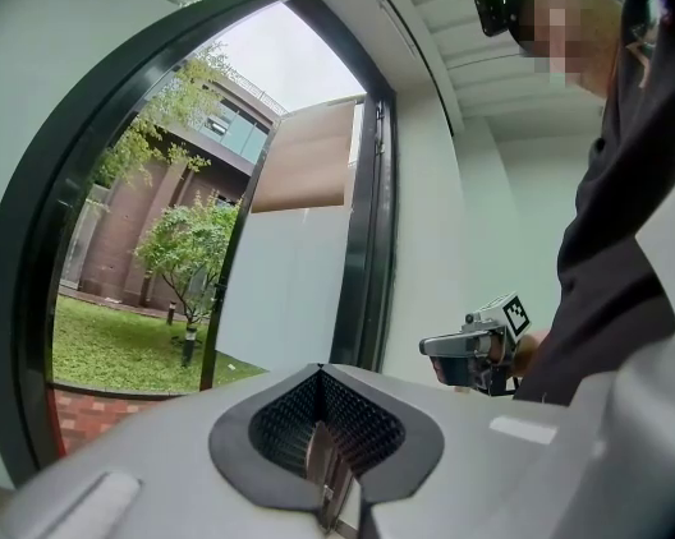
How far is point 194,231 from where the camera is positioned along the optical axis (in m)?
2.583

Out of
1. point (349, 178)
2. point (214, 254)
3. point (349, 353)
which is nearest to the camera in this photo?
point (349, 353)

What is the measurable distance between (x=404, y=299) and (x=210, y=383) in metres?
1.083

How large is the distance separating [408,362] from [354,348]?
8.03 inches

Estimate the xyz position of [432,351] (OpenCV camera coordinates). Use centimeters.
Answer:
(14.8, 12.5, 27.0)

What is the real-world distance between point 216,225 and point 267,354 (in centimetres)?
284.4

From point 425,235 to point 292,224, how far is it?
1.994 ft

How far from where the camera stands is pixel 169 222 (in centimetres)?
249.2

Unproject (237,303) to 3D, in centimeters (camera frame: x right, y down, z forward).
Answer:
(-51.1, 17.3, 89.7)

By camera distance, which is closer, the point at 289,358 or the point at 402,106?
the point at 289,358

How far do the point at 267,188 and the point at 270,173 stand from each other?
4.62 inches

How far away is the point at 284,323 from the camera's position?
79.2cm

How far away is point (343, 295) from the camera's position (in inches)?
29.39

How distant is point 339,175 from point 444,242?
0.575 m

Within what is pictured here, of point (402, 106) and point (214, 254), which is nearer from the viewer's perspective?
point (402, 106)

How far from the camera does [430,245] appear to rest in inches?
29.23

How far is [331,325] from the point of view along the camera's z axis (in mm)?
733

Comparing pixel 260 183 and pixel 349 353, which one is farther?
pixel 260 183

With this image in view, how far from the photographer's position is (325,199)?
2.951ft

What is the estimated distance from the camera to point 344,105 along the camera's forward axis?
3.568 feet

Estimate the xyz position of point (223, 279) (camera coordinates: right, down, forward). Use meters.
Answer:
(-0.634, 0.050, 0.961)

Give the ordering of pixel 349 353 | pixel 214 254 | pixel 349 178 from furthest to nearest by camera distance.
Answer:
pixel 214 254, pixel 349 178, pixel 349 353

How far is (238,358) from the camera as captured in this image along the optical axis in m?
0.805
